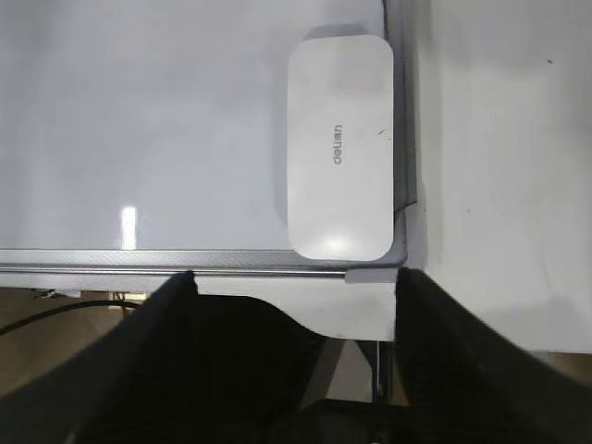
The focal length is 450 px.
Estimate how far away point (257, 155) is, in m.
0.300
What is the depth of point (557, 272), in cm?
27.1
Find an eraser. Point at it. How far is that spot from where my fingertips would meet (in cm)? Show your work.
Where the fingertips would meet: at (293, 300), depth ≈ 12.1 cm
Eraser: at (340, 149), depth ≈ 25.3 cm
Forward = object depth - fingertip depth = 25.3 - 12.1 = 13.2 cm
Right of the fingertips ≈ 2.5 cm
Down from the fingertips ≈ -5.6 cm
Straight-line distance = √(forward² + right² + down²) = √(13.2² + 2.5² + (-5.6)²) = 14.6 cm
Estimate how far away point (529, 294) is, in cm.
27.4
